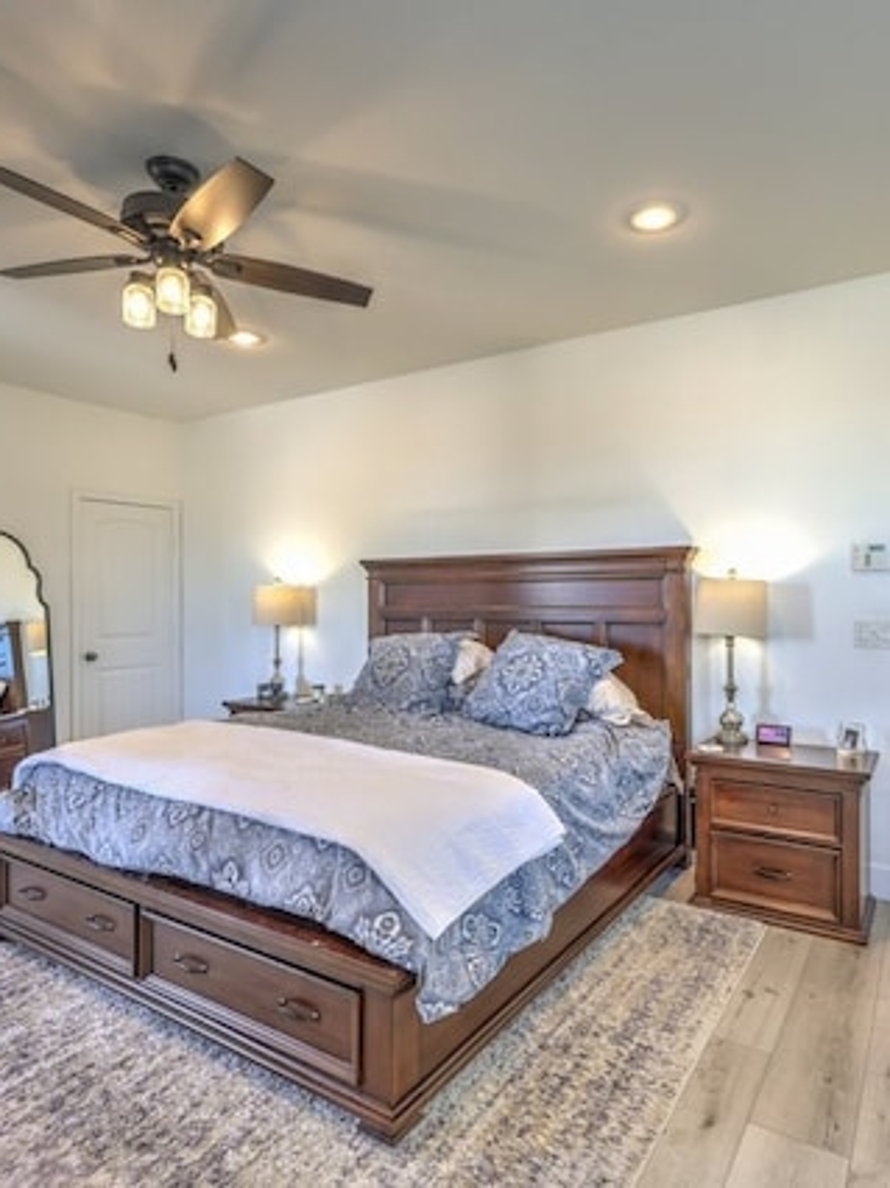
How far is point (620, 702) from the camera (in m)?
3.40
